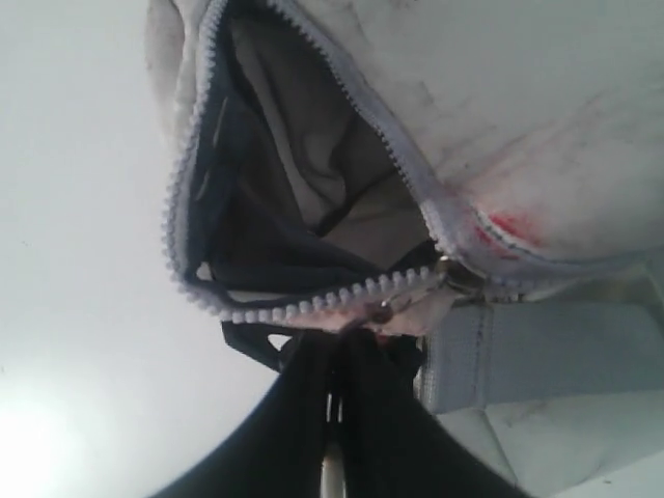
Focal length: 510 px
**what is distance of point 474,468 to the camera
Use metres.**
Depth: 0.067 m.

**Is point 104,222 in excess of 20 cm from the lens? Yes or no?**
Yes

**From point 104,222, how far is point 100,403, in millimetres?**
Approximately 148 mm.

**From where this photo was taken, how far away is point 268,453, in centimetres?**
Looks like 6.9 cm.

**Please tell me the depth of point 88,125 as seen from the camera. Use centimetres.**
42.3 cm or so.

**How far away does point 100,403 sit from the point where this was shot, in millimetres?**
Approximately 422 mm.

